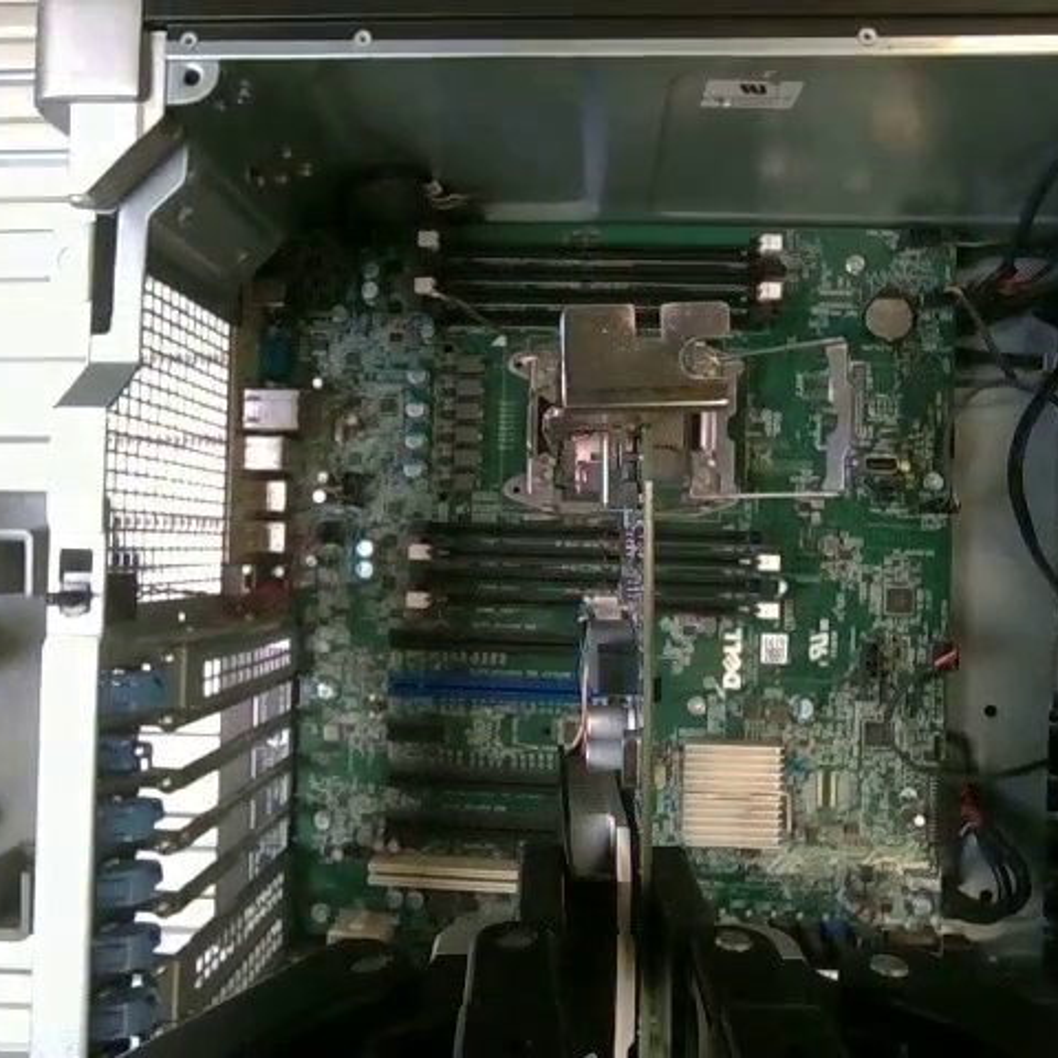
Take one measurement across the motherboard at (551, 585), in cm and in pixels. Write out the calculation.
Real size ~ 29.1 cm
Edge pixels: (289, 585), (948, 585)
Size in pixels = 948 - 289 = 659 px
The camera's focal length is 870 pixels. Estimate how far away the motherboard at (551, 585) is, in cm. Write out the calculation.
Distance = focal length * real size / size in pixels = 870 * 29.1 / 659 = 38.4 cm
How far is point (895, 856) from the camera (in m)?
0.38
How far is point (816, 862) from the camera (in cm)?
37.7
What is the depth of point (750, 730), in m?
0.38
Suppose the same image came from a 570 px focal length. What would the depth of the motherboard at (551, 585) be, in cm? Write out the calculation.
Distance = focal length * real size / size in pixels = 570 * 29.1 / 659 = 25.2 cm
